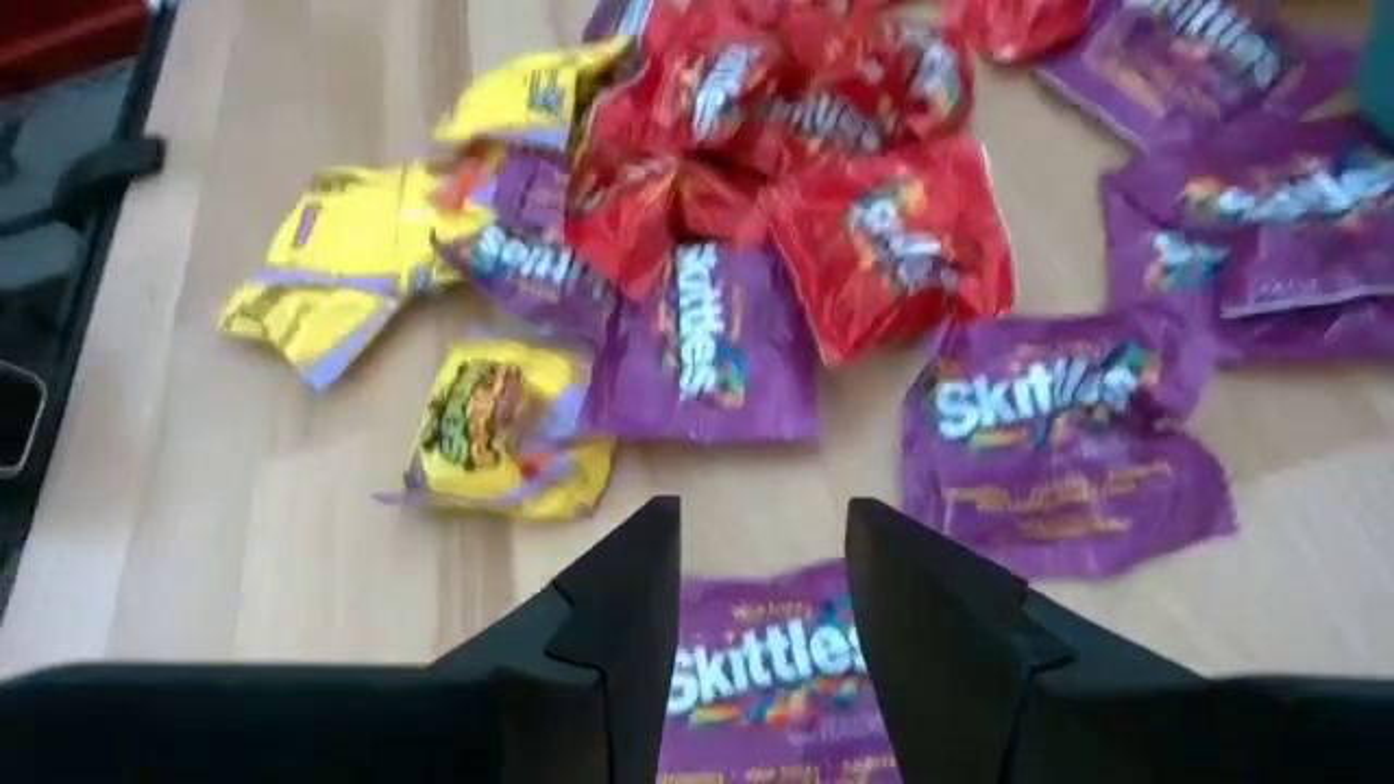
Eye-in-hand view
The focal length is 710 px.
Input: How much jaw opening does the red candy packet at pixel (887, 231) require? Tell me briefly.
Output: Around 6.4 cm across.
Input: I want to know how far the purple candy packet at pixel (704, 377) is from the camera. Tell me briefly.
Output: 20.8 cm or so.
